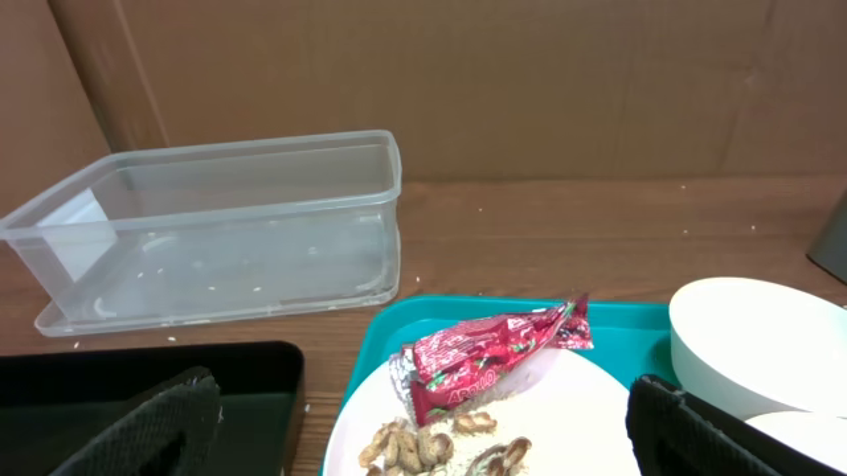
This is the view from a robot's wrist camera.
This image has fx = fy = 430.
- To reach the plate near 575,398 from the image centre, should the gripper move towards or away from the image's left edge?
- Away from
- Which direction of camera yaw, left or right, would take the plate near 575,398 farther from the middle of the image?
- Left
